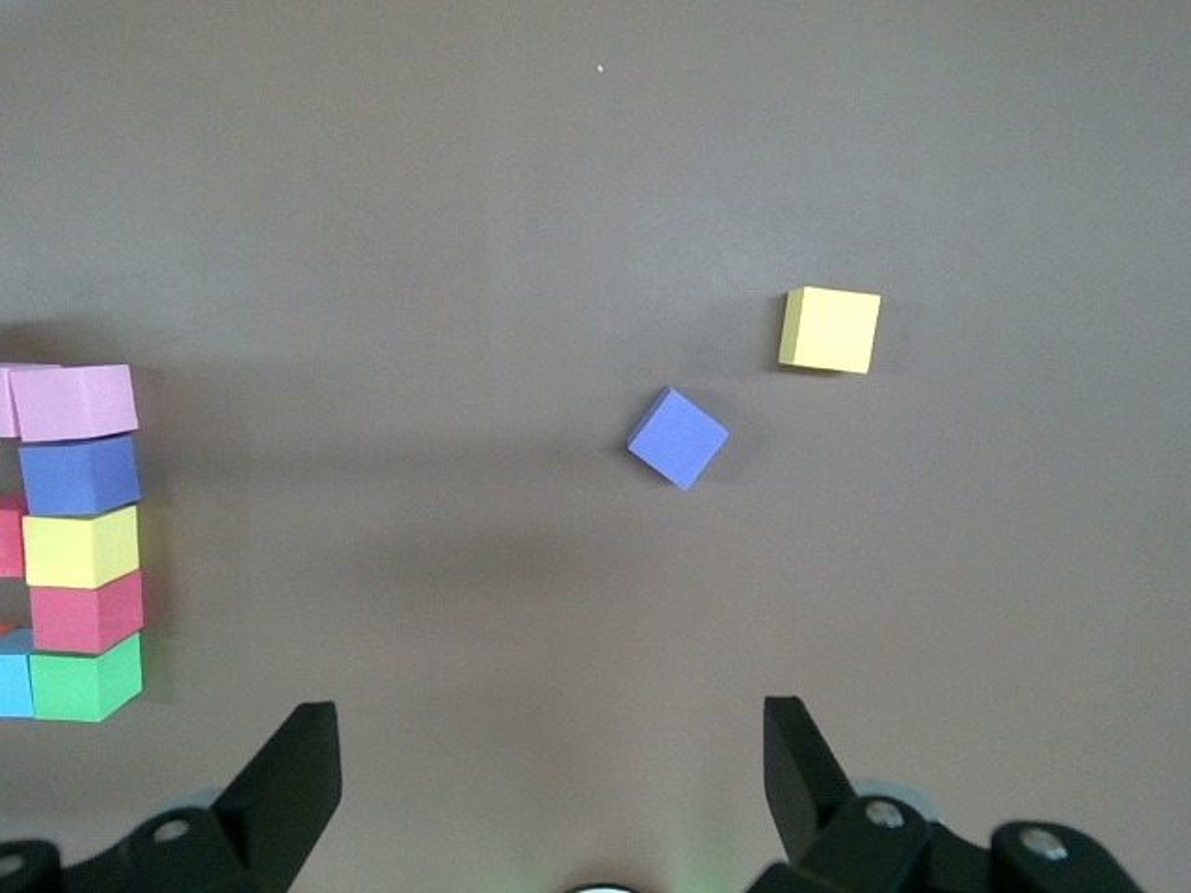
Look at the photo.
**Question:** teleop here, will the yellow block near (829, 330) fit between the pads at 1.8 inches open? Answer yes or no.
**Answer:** no

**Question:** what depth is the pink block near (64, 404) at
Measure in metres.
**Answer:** 0.60 metres.

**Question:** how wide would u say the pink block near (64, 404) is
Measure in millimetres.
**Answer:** Somewhere near 57 millimetres.

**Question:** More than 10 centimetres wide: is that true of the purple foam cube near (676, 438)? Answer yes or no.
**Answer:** no

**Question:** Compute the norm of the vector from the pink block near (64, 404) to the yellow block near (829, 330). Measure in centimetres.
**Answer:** 63 centimetres or so.

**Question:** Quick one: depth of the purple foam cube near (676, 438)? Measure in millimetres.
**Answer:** The depth is 586 millimetres.

